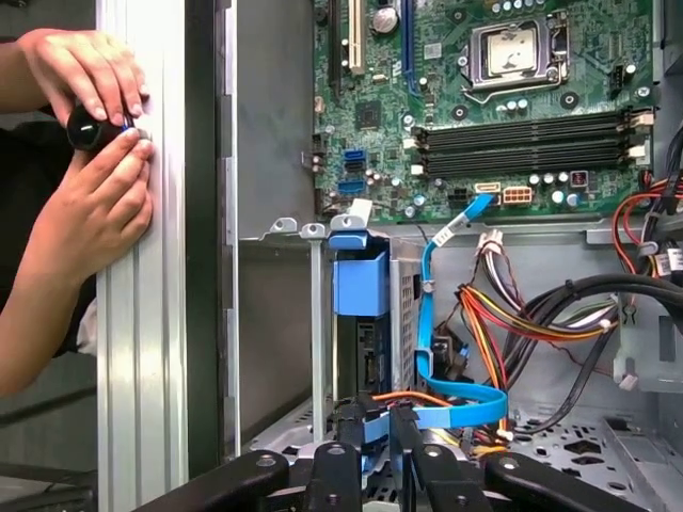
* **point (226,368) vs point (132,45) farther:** point (132,45)
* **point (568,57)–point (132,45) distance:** 425 mm
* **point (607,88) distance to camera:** 292 mm
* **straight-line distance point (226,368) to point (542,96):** 285 mm
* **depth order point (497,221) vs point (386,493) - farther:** point (497,221)
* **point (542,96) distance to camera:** 305 mm
